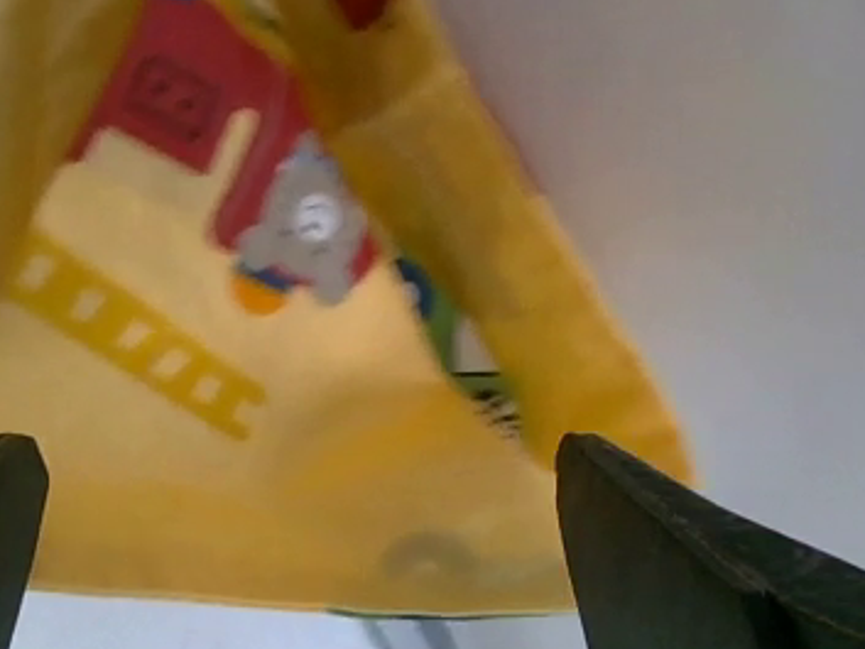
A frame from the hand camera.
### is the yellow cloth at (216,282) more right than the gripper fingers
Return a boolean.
false

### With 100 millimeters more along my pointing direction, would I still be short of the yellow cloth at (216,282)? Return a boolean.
false

